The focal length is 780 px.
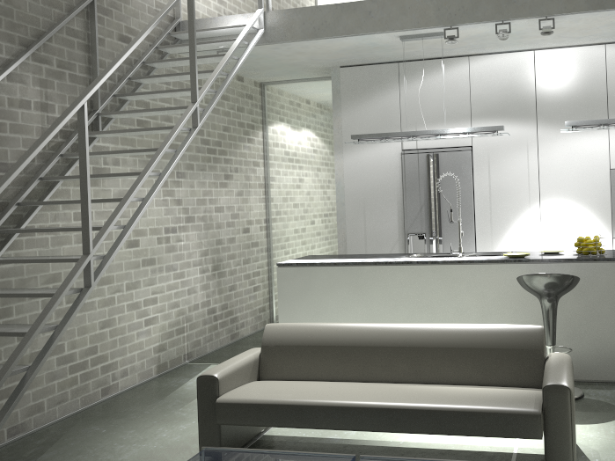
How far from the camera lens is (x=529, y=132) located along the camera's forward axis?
7965 mm

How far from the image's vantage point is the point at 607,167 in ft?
25.4

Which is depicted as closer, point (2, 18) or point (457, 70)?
point (2, 18)

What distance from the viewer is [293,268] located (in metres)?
6.84

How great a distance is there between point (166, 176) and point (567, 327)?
3.31 meters

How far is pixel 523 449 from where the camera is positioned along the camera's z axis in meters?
4.60

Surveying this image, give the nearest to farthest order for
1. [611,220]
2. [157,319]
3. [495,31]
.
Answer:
[495,31] → [157,319] → [611,220]

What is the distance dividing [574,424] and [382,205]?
4770 mm

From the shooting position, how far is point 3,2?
5.28 meters

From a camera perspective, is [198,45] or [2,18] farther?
[198,45]

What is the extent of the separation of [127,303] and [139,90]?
1.83m

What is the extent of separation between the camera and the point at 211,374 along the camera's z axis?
4565 mm

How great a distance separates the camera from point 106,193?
6383 millimetres

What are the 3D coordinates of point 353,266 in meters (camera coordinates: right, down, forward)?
(0.39, 0.30, 6.67)

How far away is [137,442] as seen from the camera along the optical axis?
5125mm

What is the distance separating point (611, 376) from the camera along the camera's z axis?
603 cm

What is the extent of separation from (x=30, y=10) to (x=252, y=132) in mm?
4001

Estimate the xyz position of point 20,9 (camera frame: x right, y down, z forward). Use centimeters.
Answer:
(-198, -153, 544)

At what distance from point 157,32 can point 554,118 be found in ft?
13.2

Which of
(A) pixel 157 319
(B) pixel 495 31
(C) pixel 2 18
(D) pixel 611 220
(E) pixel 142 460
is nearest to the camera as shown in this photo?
(E) pixel 142 460

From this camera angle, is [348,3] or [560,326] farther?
[348,3]

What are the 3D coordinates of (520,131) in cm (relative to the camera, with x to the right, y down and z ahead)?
(221, -103, 799)

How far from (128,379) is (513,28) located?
14.9ft
